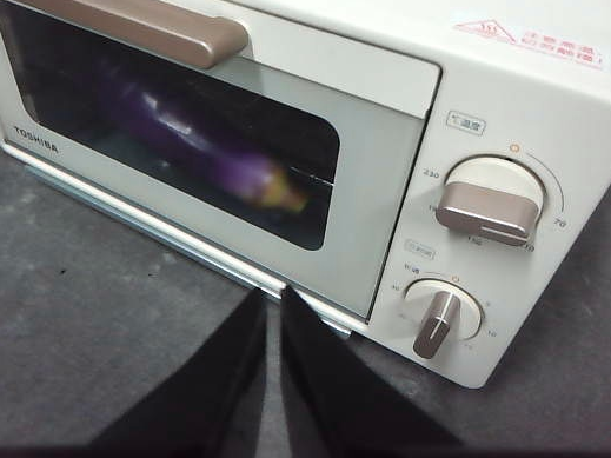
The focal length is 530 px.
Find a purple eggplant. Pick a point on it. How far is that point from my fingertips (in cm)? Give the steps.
Where the fingertips would meet: pixel (274, 302), depth ~ 12.3 cm
Purple eggplant: pixel (160, 114), depth ~ 29.1 cm
Forward = object depth - fingertip depth = 29.1 - 12.3 = 16.8 cm
Right of the fingertips ~ -6.1 cm
Down from the fingertips ~ -6.3 cm
Straight-line distance = sqrt(forward**2 + right**2 + down**2) = sqrt(16.8**2 + (-6.1)**2 + (-6.3)**2) = 19.0 cm
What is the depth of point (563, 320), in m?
0.35
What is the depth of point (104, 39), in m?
0.28
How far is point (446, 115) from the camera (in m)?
0.20
